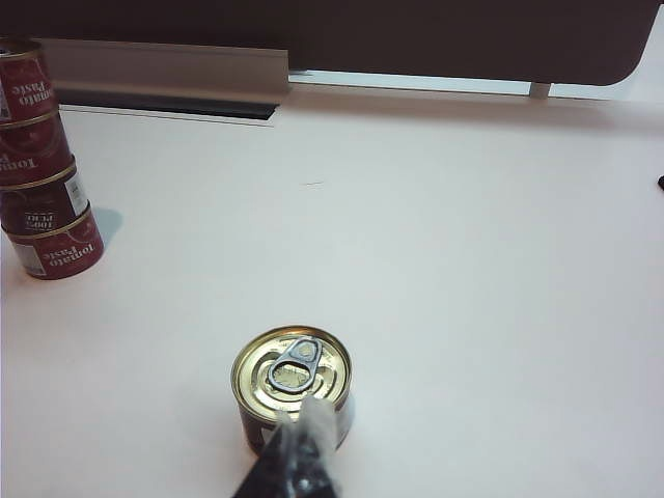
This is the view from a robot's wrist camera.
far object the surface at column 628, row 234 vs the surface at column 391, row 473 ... the surface at column 628, row 234
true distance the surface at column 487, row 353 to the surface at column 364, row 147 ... 28 cm
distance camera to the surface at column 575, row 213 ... 39 cm
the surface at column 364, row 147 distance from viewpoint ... 49 cm
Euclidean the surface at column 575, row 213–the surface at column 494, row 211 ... 6 cm
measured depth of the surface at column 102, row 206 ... 40 cm
